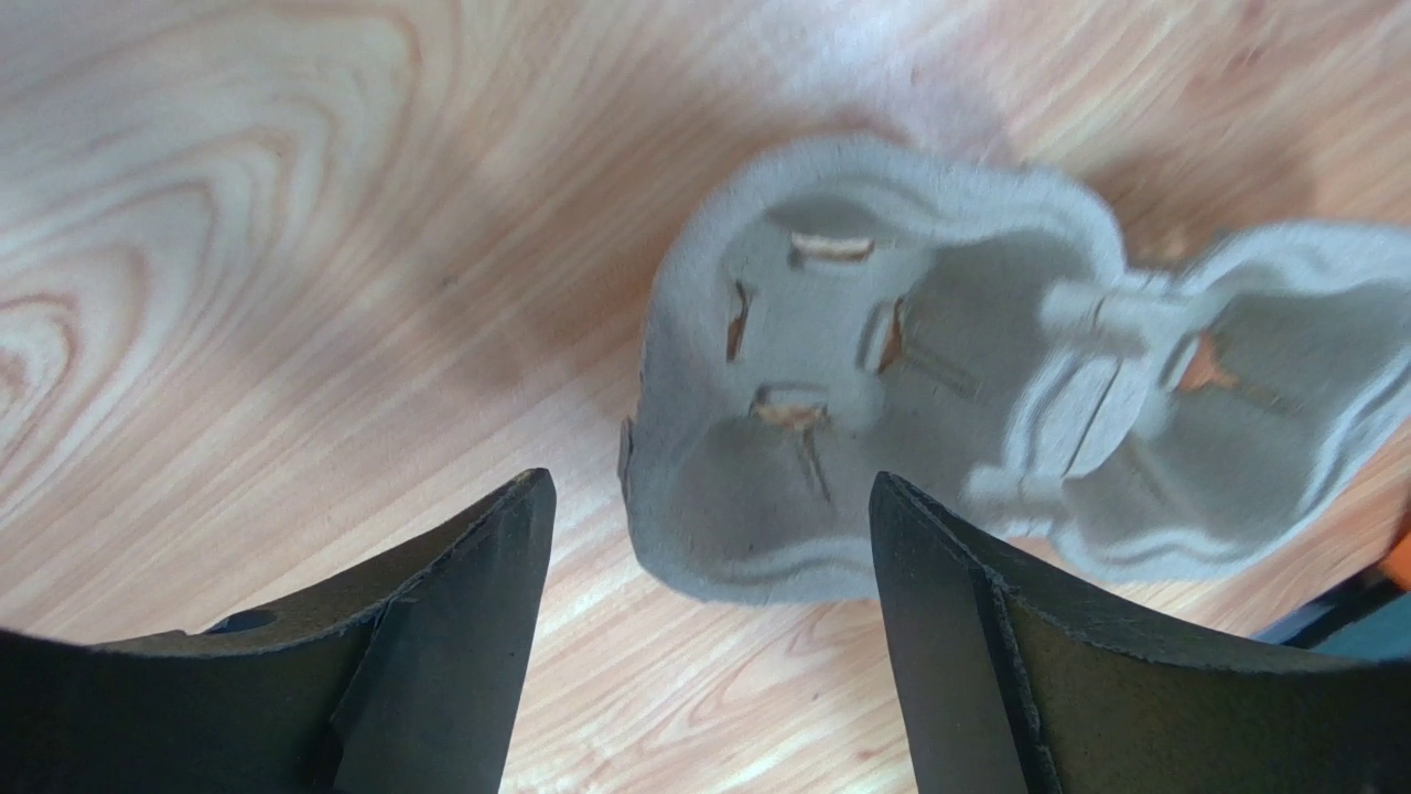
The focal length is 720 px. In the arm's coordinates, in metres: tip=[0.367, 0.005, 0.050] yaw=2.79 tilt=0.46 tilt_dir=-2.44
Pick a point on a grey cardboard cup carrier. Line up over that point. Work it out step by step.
Grey cardboard cup carrier: at (929, 414)
Where the gripper would land: (704, 477)
Offset right in the picture ≈ 0.060 m
Offset up in the picture ≈ 0.003 m
Picture right, in the arm's axes = (cos(yaw), sin(yaw)) = (cos(2.79), sin(2.79)) = (-0.939, 0.344)
Picture up, in the arm's axes = (-sin(yaw), cos(yaw)) = (-0.344, -0.939)
Move = offset right * picture right + offset up * picture up = 0.060 * (-0.939, 0.344) + 0.003 * (-0.344, -0.939) = (-0.057, 0.018) m
Target = tip + move = (0.367, 0.005) + (-0.057, 0.018) = (0.310, 0.023) m
Distance to move = sqrt((-0.057)^2 + 0.018^2) = 0.060 m
Lined up before moving (within 0.02 m)? 0.060 >= 0.02, so no
